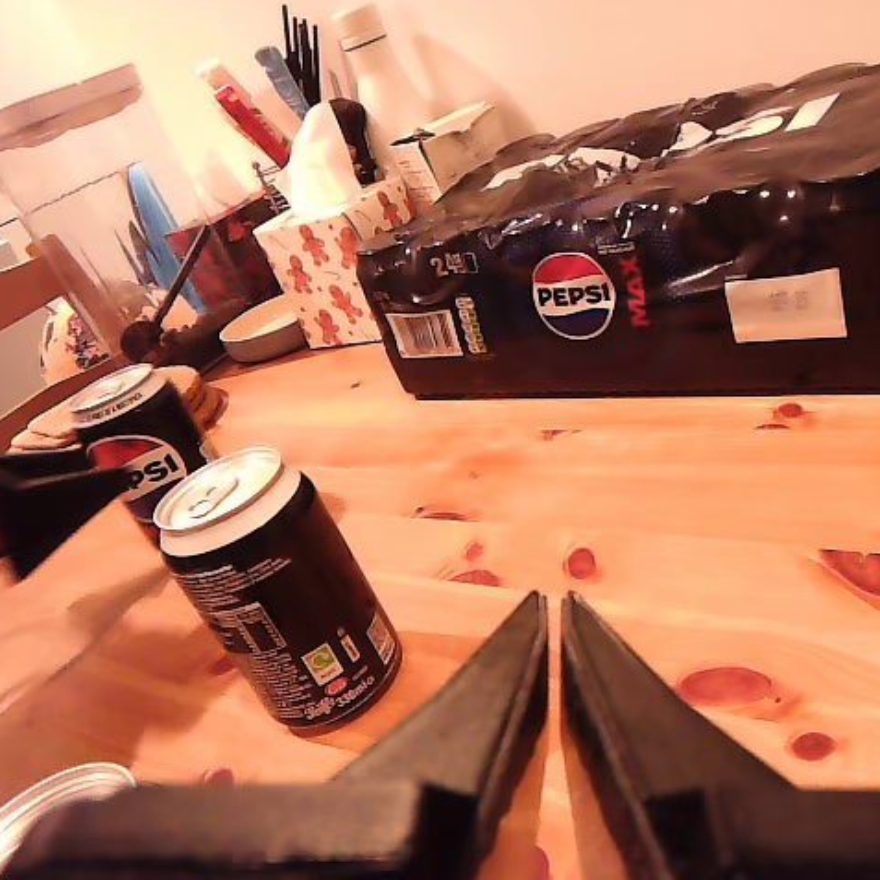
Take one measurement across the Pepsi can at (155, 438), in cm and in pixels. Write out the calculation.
True span ≈ 5.1 cm
Endpoints: (119, 466), (188, 415)
Span in pixels = √((188 - 119)² + (466 - 415)²) = 86 px
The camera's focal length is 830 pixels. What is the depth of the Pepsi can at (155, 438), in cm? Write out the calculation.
Depth = focal length × true span / span in pixels = 830 × 5.1 / 86 = 49.2 cm
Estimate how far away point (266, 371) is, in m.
0.829
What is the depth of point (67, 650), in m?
0.500
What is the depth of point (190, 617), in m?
0.486
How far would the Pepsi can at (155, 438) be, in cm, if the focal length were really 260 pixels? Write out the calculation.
Depth = focal length × true span / span in pixels = 260 × 5.1 / 86 = 15.4 cm
